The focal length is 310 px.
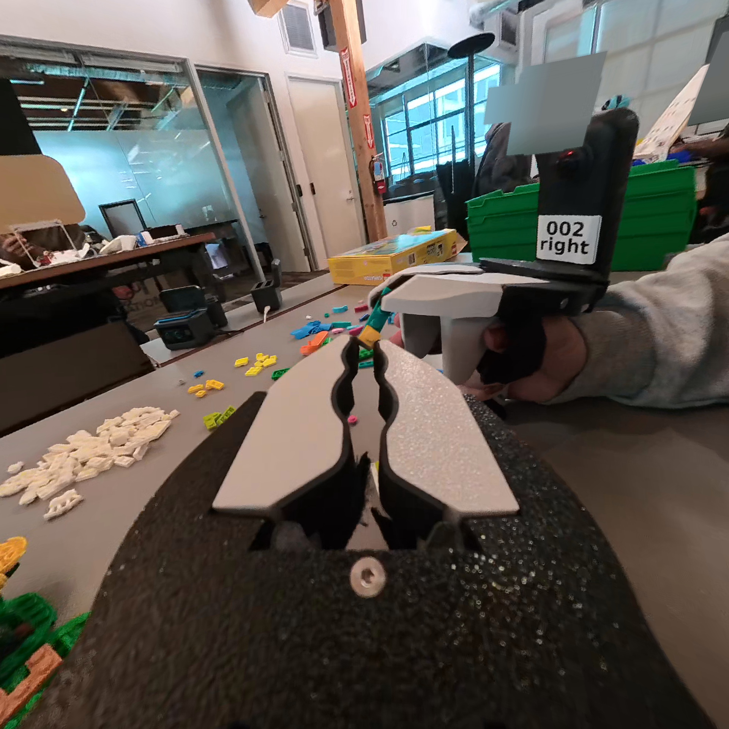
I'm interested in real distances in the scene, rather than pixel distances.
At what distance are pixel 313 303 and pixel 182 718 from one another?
0.610 meters

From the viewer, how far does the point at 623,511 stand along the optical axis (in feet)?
0.526

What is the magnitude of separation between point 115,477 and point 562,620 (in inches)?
12.81

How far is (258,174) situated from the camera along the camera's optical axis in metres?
4.475

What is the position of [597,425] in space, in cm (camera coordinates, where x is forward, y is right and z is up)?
(21.2, 16.2, -4.3)

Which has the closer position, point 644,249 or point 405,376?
point 405,376

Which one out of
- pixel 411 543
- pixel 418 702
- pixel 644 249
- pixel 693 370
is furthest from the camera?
pixel 644 249

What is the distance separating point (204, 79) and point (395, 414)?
16.097 ft

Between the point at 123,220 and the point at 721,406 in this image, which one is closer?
the point at 721,406

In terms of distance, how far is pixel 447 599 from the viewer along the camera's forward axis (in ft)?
0.154

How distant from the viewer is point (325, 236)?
479.1 cm

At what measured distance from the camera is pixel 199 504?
0.064 meters

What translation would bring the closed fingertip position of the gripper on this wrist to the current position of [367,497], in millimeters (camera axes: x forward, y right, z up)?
(51, 2, -94)

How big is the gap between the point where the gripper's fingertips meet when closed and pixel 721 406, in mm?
254

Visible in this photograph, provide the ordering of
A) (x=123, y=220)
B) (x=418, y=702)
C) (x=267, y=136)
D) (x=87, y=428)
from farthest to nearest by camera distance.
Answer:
(x=267, y=136)
(x=123, y=220)
(x=87, y=428)
(x=418, y=702)

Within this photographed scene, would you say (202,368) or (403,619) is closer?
(403,619)

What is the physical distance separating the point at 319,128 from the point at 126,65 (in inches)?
89.16

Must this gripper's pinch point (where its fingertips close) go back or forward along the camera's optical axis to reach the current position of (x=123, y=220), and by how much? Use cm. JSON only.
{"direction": "forward", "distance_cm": 198.5}

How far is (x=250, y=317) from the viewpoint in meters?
0.615

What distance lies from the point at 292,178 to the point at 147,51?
1.736m

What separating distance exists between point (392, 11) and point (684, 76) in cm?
389.6

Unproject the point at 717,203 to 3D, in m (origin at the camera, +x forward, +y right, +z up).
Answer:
(1.915, 2.210, 1.009)

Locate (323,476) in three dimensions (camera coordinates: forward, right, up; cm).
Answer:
(6.9, -0.9, -2.5)

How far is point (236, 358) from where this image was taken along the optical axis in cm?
43.9

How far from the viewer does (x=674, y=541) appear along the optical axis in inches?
5.66

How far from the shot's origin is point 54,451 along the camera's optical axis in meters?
0.293

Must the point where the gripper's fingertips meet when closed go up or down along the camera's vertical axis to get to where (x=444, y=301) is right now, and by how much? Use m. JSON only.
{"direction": "up", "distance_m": 0.019}
